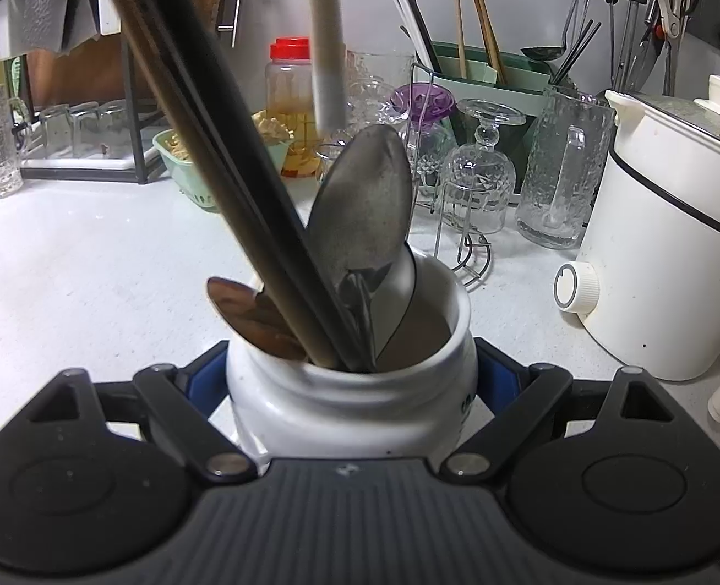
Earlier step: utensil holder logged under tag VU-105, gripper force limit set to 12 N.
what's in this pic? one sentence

A gripper is around a white jar of utensils on a white countertop, with glassware and other kitchen items behind it.

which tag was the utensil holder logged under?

The utensil holder was logged under tag VU-105.

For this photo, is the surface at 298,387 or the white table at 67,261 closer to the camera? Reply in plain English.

The surface at 298,387, it seems.

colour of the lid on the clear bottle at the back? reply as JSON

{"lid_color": "red"}

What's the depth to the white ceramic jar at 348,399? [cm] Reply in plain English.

Around 8.6cm.

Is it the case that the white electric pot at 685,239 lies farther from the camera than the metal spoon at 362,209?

yes

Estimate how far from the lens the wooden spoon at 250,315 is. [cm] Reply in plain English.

8.5cm from the camera.

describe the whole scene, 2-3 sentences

The view is of a cluttered kitchen counter with a white surface, with a dark gripper at the bottom edge around a white jar holding spoons and long sticks. Behind it are glasses, a mug, a bottle of amber contents and a pale green bowl. A white pot with a knob stands on the right, and more utensils are at the back.

